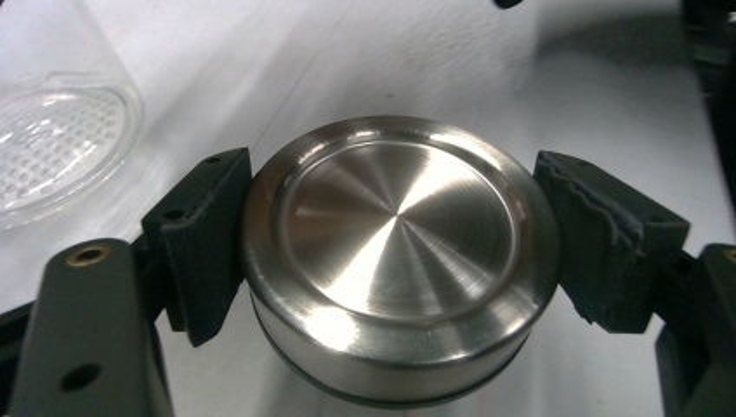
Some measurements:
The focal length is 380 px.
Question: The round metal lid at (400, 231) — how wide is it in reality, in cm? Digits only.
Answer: 6.8

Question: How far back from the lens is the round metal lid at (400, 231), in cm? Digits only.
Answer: 8.3

